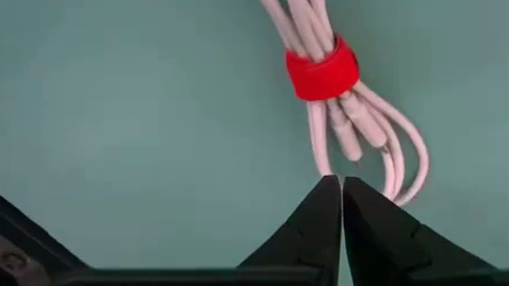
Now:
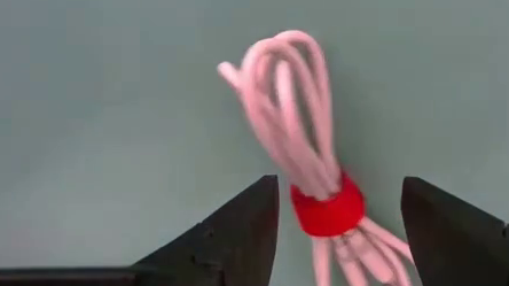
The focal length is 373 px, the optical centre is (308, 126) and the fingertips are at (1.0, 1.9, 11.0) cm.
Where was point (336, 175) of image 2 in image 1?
[330, 35]
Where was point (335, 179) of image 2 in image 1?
[329, 38]
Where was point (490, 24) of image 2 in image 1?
out of view
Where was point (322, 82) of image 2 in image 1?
out of view
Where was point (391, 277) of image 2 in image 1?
[384, 142]
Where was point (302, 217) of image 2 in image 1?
[296, 82]
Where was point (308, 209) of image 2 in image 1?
[303, 71]
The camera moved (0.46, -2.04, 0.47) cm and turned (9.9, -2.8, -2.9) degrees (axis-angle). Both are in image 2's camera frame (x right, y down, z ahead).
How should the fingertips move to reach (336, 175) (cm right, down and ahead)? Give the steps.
Same point in image 1: (330, 35)
Lens distortion: small
Corrected for the turn = (330, 35) rotated by (-9.9, 2.8, 2.9) degrees = (350, 103)
Shift in y = 103 - 175 = -72 px
Pixels from centre = 103 - 126 = -23 px
Depth = (focal length * move down - pixels from centre * move ahead) / shift = (373 * (-2.04) - (-23) * 0.47) / (-72) = (-760.92 - (-10.81)) / (-72) = -750.11 / (-72) = 10.4 cm
Right of the camera = (x - centre x) * depth / focal length = (336 - 308) * 10.4 / 373 = 0.8 cm
Down from the camera = (y - centre y) * depth / focal length = (175 - 126) * 10.4 / 373 = 1.4 cm
Offset = (right, down, depth) - fingertips = (0.8, 1.4, 10.4) - (1.0, 1.9, 11.0) = (-0.2, -0.5, -0.6) cm
Between the fingers? yes
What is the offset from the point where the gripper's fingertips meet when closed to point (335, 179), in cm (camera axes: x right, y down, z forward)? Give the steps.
Same point in image 1: (329, 38)
Lens distortion: small
Corrected for the turn = (329, 38) rotated by (-9.9, 2.8, 2.9) degrees = (349, 105)
Shift in y = 105 - 179 = -74 px
Pixels from centre = 105 - 126 = -21 px
Depth = (focal length * move down - pixels from centre * move ahead) / shift = (373 * (-2.04) - (-21) * 0.47) / (-74) = (-760.92 - (-9.87)) / (-74) = -751.05 / (-74) = 10.1 cm
Right of the camera = (x - centre x) * depth / focal length = (335 - 308) * 10.1 / 373 = 0.7 cm
Down from the camera = (y - centre y) * depth / focal length = (179 - 126) * 10.1 / 373 = 1.4 cm
Offset = (right, down, depth) - fingertips = (0.7, 1.4, 10.1) - (1.0, 1.9, 11.0) = (-0.3, -0.5, -0.9) cm
Between the fingers? yes
